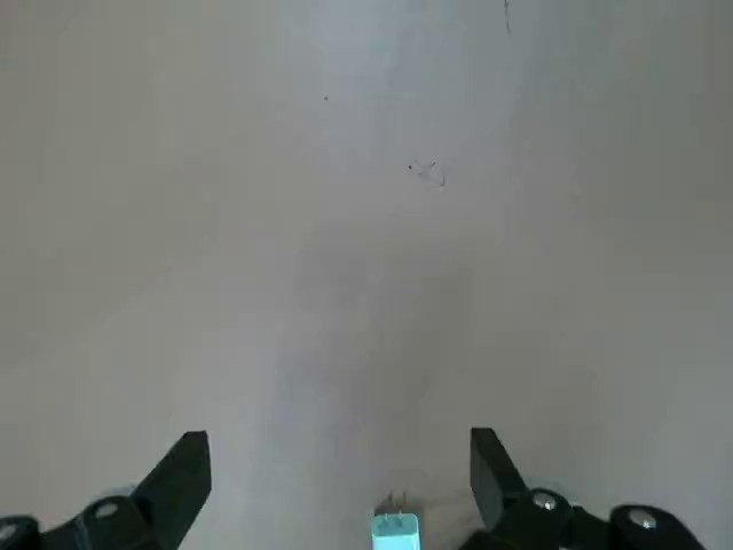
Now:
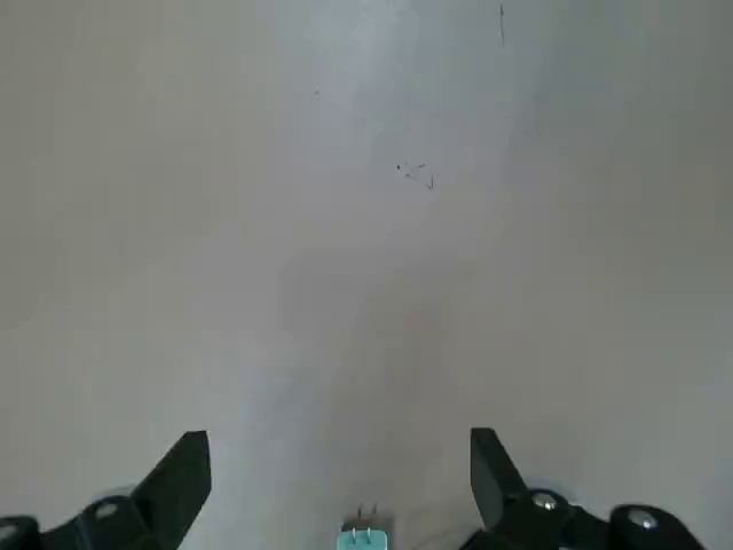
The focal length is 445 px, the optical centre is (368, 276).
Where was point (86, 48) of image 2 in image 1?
[100, 73]
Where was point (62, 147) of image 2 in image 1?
[85, 170]
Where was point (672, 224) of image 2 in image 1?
[688, 204]
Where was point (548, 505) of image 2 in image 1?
on the gripper
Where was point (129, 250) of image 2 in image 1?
[156, 264]
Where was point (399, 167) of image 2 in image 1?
[410, 167]
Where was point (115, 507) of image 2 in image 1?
on the gripper
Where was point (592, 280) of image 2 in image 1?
[607, 265]
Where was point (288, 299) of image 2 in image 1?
[309, 301]
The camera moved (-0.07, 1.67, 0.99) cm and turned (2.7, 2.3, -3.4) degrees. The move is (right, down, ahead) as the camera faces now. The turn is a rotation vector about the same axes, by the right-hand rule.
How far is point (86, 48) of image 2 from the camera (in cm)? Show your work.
In image 1: (100, 73)
Lens distortion: small
Corrected for the turn = (100, 73) rotated by (-2.7, -2.3, 3.4) degrees = (93, 77)
Parallax in y = 77 − 48 = 29 px
Pixels from centre = 77 − 276 = -199 px
Depth = (focal length × move down − pixels from centre × move ahead) ÷ parallax = (445 × 1.67 − (-199) × 0.99) ÷ 29 = (743.15 − (-197.01)) ÷ 29 = 940.16 ÷ 29 = 32.4 cm
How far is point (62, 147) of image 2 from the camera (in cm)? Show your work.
In image 1: (85, 170)
Lens distortion: small
Corrected for the turn = (85, 170) rotated by (-2.7, -2.3, 3.4) degrees = (69, 172)
Parallax in y = 172 − 147 = 25 px
Pixels from centre = 172 − 276 = -104 px
Depth = (focal length × move down − pixels from centre × move ahead) ÷ parallax = (445 × 1.67 − (-104) × 0.99) ÷ 25 = (743.15 − (-102.96)) ÷ 25 = 846.11 ÷ 25 = 33.8 cm
